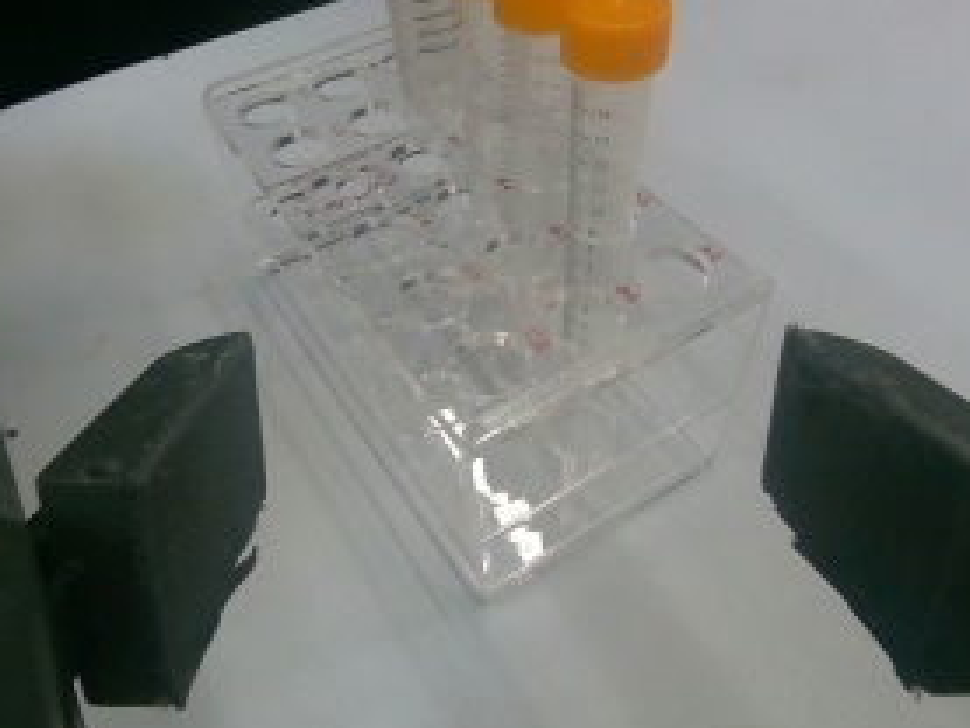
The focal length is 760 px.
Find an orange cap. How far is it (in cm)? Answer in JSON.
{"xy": [618, 12], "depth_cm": 14.1}
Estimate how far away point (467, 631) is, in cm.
19.4
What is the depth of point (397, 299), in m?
0.175
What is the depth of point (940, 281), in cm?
26.0
